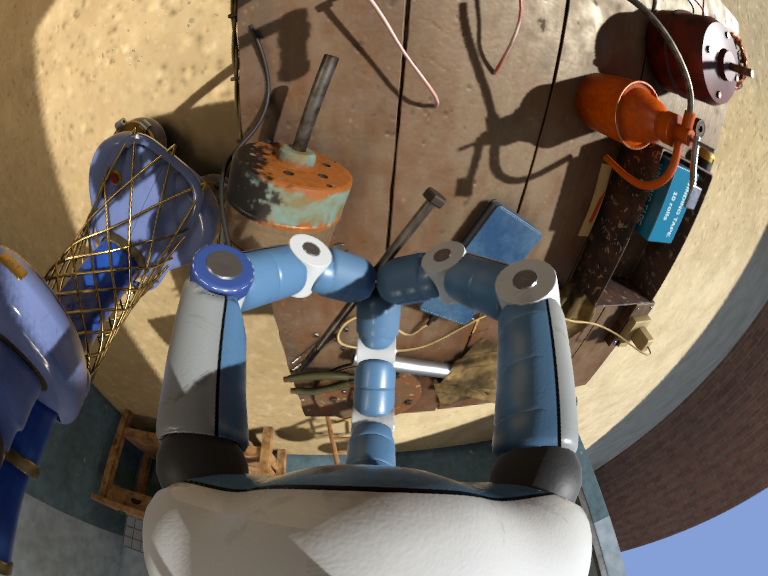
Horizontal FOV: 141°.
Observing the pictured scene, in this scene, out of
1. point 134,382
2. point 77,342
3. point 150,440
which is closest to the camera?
point 77,342

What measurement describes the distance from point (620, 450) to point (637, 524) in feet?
6.984

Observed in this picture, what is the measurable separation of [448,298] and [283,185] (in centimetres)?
14.8

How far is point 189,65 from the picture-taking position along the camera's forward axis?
0.650m

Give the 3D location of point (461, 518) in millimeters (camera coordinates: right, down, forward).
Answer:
(8, 24, 26)

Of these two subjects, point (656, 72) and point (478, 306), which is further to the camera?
point (656, 72)

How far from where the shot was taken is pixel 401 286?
0.364 feet

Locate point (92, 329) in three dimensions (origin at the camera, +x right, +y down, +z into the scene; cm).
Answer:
(-73.5, 10.5, 53.8)

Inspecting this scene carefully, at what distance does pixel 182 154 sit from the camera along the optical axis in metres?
0.833

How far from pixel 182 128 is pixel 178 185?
0.302 m

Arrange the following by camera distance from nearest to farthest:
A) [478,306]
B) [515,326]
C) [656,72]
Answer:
[515,326] < [478,306] < [656,72]

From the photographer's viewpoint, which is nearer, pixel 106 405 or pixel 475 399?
pixel 475 399

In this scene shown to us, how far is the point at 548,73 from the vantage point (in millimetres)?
235

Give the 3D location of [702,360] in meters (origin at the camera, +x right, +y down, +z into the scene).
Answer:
(4.510, 1.027, 2.675)

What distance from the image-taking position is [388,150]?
0.287 meters

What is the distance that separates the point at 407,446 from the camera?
2453 mm

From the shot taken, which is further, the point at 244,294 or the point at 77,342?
the point at 77,342

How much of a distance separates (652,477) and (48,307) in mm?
8587

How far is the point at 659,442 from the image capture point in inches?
166.99

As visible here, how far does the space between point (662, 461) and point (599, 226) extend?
772.7 centimetres

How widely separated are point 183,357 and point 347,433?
239.1 centimetres

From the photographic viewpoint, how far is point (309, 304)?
0.405m

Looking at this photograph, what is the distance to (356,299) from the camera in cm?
11.6
